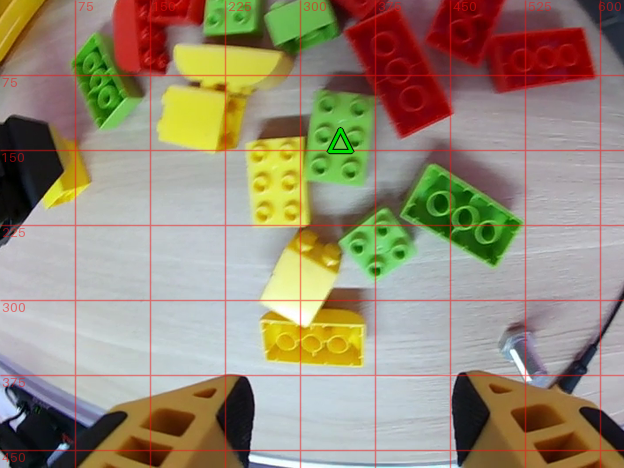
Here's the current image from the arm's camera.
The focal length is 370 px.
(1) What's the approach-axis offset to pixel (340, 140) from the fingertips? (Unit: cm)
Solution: 12.7
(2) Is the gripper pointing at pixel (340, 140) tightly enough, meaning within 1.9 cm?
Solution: no
